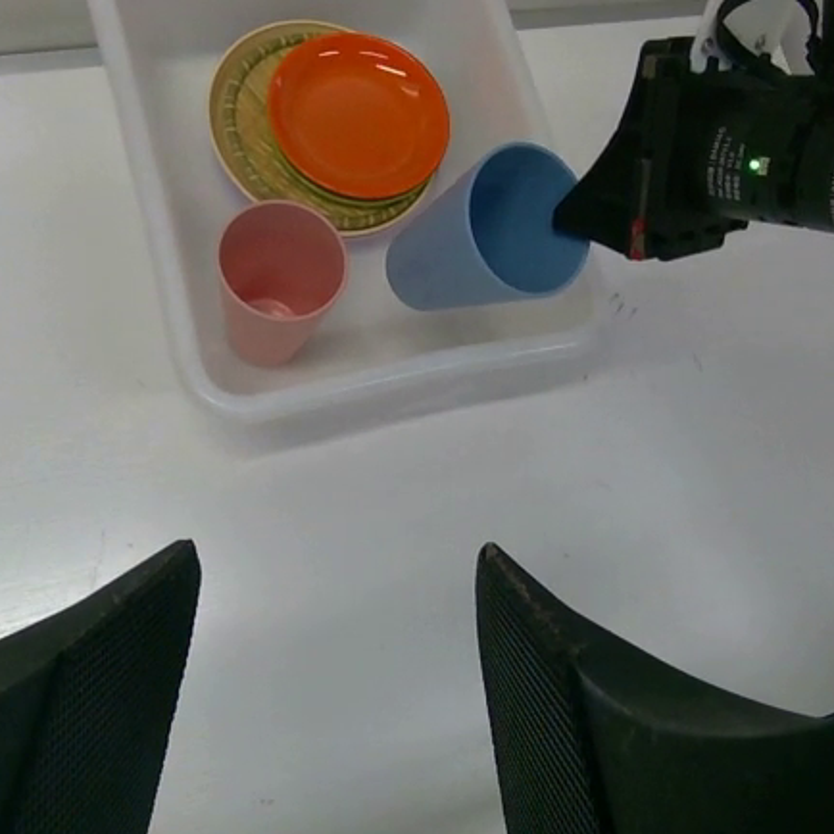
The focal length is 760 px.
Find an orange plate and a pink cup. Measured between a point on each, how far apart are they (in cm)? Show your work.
Orange plate: at (356, 104), depth ≈ 62.9 cm
Pink cup: at (279, 254), depth ≈ 55.1 cm
Difference in the image plane ≈ 15.8 cm
Depth difference = 62.9 − 55.1 = 7.8 cm
Total distance = √(difference in the image plane² + depth difference²) = √(15.8² + 7.8²) = 17.6 cm
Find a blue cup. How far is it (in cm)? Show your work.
Location: (510, 200)
Edge pixels: (475, 166), (494, 301)
Size in the image = √((494 − 475)² + (301 − 166)²) = 136 px
True size ≈ 8.1 cm
Distance = focal length × true size ÷ size in the image = 760 × 8.1 ÷ 136 = 45.3 cm
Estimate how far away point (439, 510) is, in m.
0.622
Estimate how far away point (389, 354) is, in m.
0.636
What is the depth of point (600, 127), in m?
0.732
